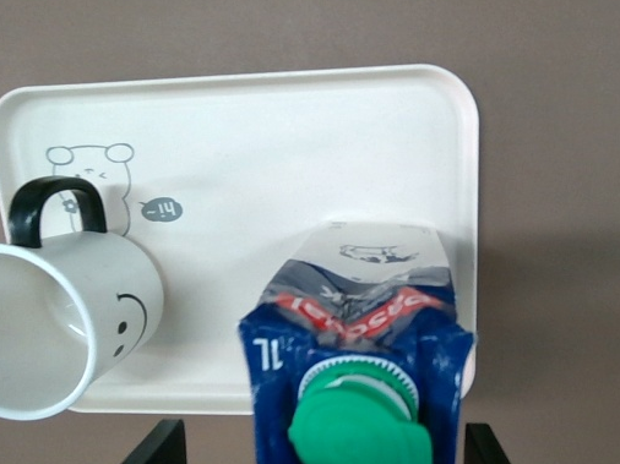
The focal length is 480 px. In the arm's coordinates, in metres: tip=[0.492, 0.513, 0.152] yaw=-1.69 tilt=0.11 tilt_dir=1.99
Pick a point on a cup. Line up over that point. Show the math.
Cup: pixel (59, 309)
Spot straight below the gripper: (329, 435)
Offset right in the image ≈ -0.206 m
Offset up in the image ≈ 0.003 m
Image right, in the arm's axes = (cos(yaw), sin(yaw)) = (cos(-1.69), sin(-1.69)) = (-0.119, -0.993)
Image up, in the arm's axes = (-sin(yaw), cos(yaw)) = (0.993, -0.119)
Move = offset right × image right + offset up × image up = -0.206 × (-0.119, -0.993) + 0.003 × (0.993, -0.119) = (0.027, 0.204) m
New position = tip + move = (0.492, 0.513) + (0.027, 0.204) = (0.519, 0.717) m
Distance to move = √(0.027² + 0.204²) = 0.206 m
Lined up before moving (within 0.02 m)? 0.206 ≥ 0.02, so no
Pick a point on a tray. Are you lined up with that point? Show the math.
Tray: pixel (215, 172)
Spot straight below the gripper: (329, 435)
Offset right in the image ≈ -0.096 m
Offset up in the image ≈ 0.092 m
Image right, in the arm's axes = (cos(yaw), sin(yaw)) = (cos(-1.69), sin(-1.69)) = (-0.119, -0.993)
Image up, in the arm's axes = (-sin(yaw), cos(yaw)) = (0.993, -0.119)
Move = offset right × image right + offset up × image up = -0.096 × (-0.119, -0.993) + 0.092 × (0.993, -0.119) = (0.103, 0.084) m
New position = tip + move = (0.492, 0.513) + (0.103, 0.084) = (0.595, 0.597) m
Distance to move = √(0.103² + 0.084²) = 0.133 m
Lined up (within 0.02 m)? 0.133 ≥ 0.02, so no
